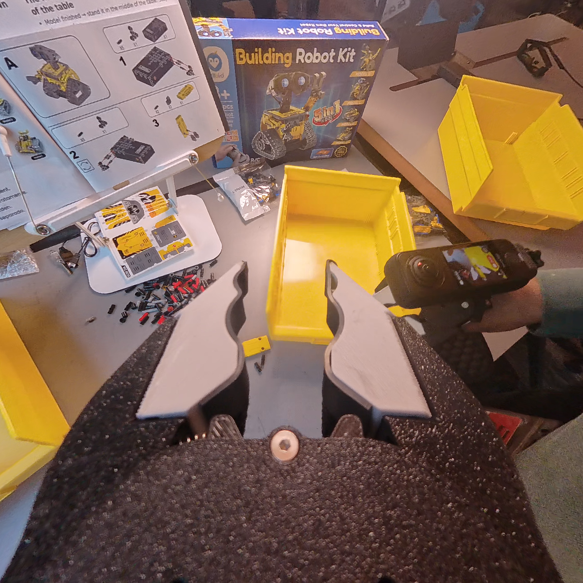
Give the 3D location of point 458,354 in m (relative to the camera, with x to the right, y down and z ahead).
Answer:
(0.275, 0.104, 0.402)

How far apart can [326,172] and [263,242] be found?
0.556 ft

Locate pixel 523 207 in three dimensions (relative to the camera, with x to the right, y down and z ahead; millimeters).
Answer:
(405, -146, 428)

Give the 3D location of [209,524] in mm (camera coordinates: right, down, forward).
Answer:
(-14, 40, 42)

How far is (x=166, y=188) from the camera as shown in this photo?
0.518 metres

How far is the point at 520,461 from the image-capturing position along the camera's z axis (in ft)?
0.731

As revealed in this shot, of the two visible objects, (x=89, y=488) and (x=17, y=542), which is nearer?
(x=89, y=488)

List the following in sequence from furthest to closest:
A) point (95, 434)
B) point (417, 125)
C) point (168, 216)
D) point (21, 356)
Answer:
point (417, 125), point (168, 216), point (21, 356), point (95, 434)

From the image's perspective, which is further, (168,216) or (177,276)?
(168,216)

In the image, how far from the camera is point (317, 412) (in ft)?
1.199

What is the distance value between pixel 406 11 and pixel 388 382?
359.5 cm

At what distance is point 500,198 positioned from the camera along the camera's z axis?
0.504 m

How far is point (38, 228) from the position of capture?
263 millimetres

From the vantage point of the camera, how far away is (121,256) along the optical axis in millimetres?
430

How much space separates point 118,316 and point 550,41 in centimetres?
160.7

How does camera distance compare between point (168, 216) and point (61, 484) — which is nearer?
point (61, 484)

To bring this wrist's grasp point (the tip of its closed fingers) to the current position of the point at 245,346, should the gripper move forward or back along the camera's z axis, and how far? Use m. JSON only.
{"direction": "forward", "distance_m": 0.236}

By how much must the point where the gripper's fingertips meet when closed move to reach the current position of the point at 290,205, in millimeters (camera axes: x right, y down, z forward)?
(-2, -158, 336)

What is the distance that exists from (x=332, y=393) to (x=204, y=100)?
0.394 meters

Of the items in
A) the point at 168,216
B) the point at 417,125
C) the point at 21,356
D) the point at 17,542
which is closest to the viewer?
the point at 17,542

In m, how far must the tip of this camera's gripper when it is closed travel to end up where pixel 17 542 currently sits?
0.453

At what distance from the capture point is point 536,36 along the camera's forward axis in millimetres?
883

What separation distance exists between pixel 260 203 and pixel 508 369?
933mm

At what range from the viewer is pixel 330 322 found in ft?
0.368

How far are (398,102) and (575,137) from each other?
0.359m

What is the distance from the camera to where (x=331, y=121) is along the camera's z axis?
1.674ft

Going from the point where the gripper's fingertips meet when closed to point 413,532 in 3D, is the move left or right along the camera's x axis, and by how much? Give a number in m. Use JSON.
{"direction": "right", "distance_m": 0.020}
